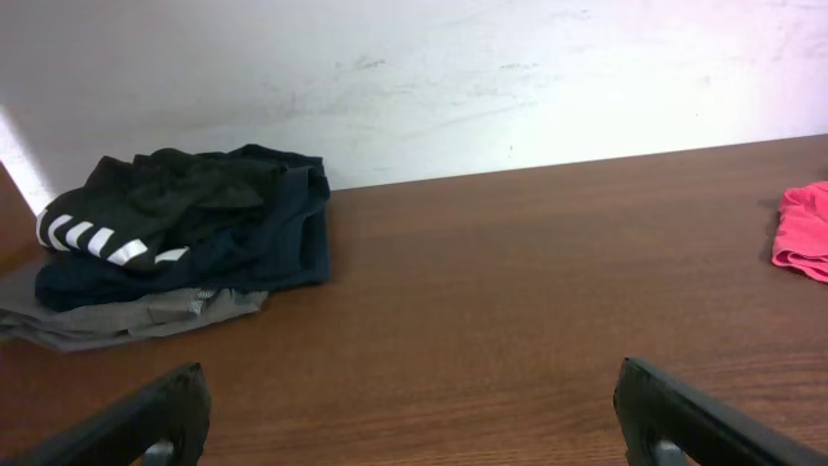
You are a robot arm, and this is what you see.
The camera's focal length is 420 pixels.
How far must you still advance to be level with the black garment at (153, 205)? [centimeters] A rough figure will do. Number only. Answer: 31
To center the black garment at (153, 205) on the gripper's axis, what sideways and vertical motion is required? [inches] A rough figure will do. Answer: left by 10 and down by 3
